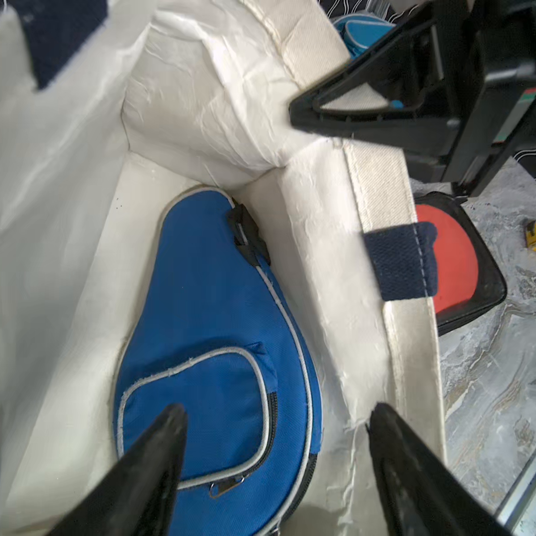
Operator: Set the gripper width for the navy strap at (399,246): how wide is it? In millimetres, please.
Robot: Around 31 millimeters, I'd say.
Operator: Guess how far the navy strap at (399,246) is from the lens. In millimetres, please.
Robot: I'd estimate 161 millimeters.
